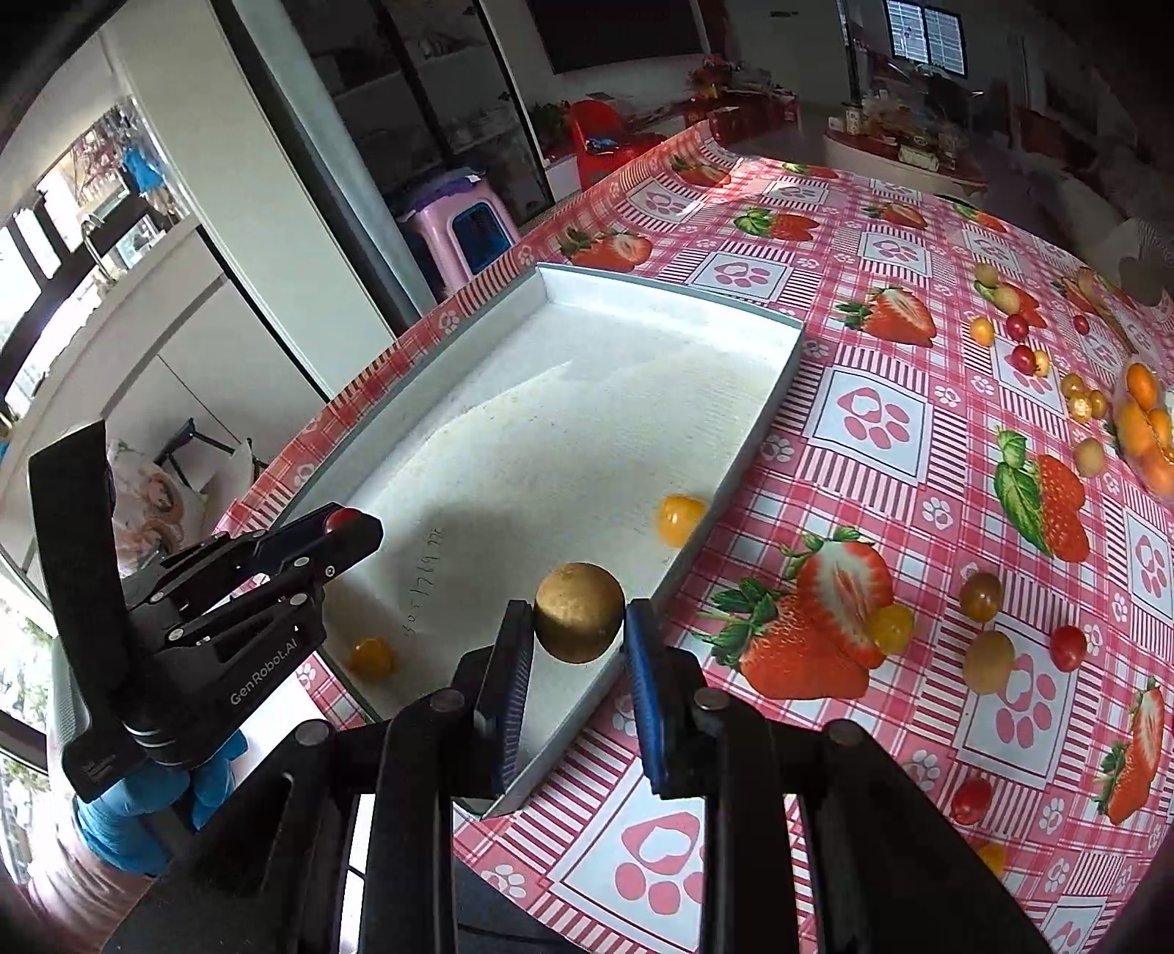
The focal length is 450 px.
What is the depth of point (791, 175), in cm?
43.3
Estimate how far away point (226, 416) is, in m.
1.009
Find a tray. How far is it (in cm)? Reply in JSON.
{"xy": [532, 445], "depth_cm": 25.6}
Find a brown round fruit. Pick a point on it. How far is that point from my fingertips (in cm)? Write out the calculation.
Where the fingertips would meet: pixel (578, 625), depth ≈ 12.9 cm
Brown round fruit: pixel (580, 597), depth ≈ 11.2 cm
Ahead = object depth − fingertip depth = 11.2 − 12.9 = -1.7 cm
Right of the fingertips ≈ 0.0 cm
Down from the fingertips ≈ -1.2 cm
Total distance = √(ahead² + right² + down²) = √((-1.7)² + 0.0² + (-1.2)²) = 2.1 cm
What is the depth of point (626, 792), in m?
0.151
